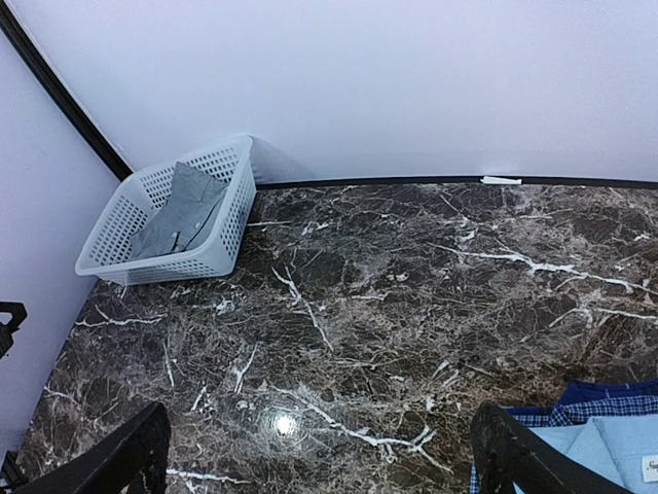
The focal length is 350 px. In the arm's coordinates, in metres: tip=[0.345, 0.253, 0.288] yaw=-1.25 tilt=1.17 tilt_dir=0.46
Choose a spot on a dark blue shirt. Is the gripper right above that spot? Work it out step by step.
Dark blue shirt: pixel (607, 395)
Going straight down, the gripper lands at: (409, 472)
Error right in the picture ≈ 0.207 m
Error up in the picture ≈ 0.026 m
Picture right, in the arm's axes = (cos(yaw), sin(yaw)) = (cos(-1.25), sin(-1.25)) = (0.315, -0.949)
Picture up, in the arm's axes = (-sin(yaw), cos(yaw)) = (0.949, 0.315)
Move = error right × picture right + error up × picture up = 0.207 × (0.315, -0.949) + 0.026 × (0.949, 0.315) = (0.090, -0.188) m
Target = tip + move = (0.345, 0.253) + (0.090, -0.188) = (0.435, 0.065) m
Distance to move = √(0.090² + (-0.188)²) = 0.208 m
Lined up (within 0.02 m)? 0.208 ≥ 0.02, so no
